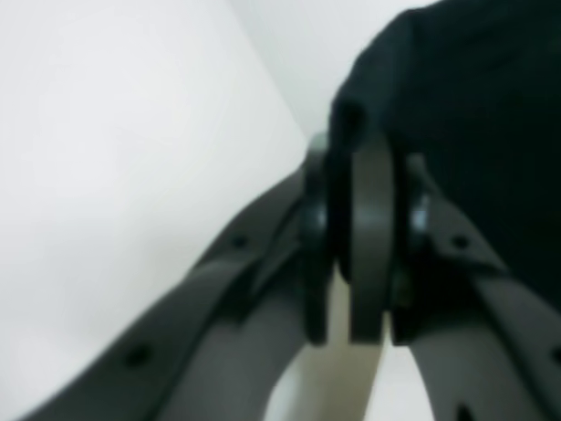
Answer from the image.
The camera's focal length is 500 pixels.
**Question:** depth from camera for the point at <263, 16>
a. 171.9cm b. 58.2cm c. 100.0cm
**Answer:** b

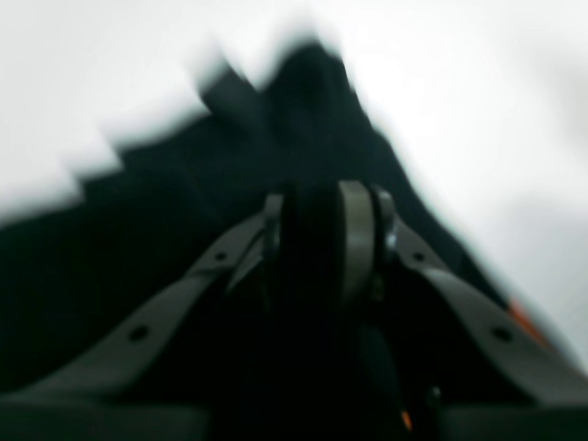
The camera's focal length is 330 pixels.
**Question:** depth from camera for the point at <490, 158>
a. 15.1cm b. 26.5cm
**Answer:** a

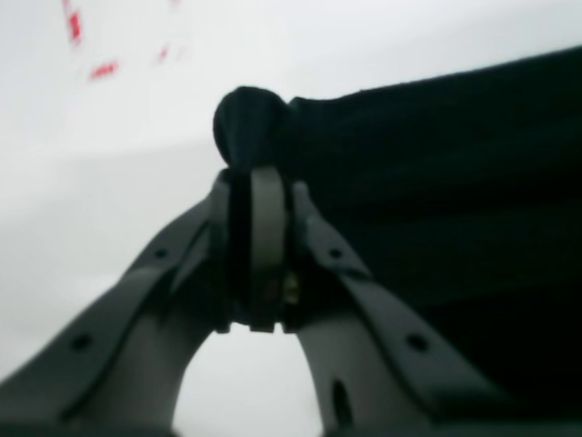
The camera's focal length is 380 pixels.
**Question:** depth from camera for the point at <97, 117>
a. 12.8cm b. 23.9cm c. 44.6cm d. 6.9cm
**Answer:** b

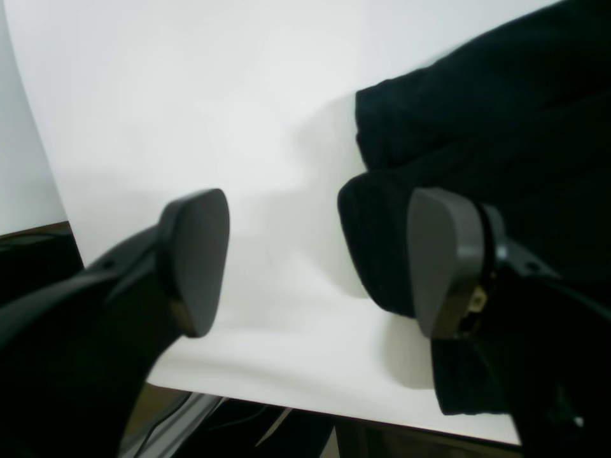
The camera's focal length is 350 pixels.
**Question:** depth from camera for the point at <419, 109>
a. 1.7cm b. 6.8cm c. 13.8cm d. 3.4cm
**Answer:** c

